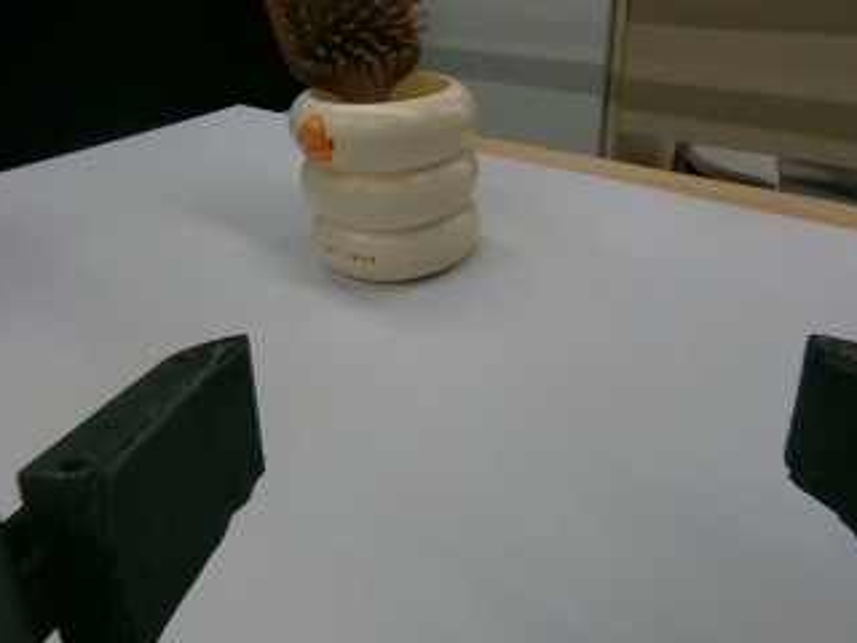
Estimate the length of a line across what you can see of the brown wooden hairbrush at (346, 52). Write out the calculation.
True size ≈ 7.3 cm
Edges: (282, 52), (419, 52)
Apparent size = 419 - 282 = 137 px
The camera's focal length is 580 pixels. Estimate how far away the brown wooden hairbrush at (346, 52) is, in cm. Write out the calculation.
Distance = focal length * true size / apparent size = 580 * 7.3 / 137 = 30.9 cm
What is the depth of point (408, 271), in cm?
32.9
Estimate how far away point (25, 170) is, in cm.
52.7
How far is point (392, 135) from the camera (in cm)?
28.6
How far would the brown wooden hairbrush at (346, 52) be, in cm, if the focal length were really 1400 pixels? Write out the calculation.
Distance = focal length * true size / apparent size = 1400 * 7.3 / 137 = 74.6 cm
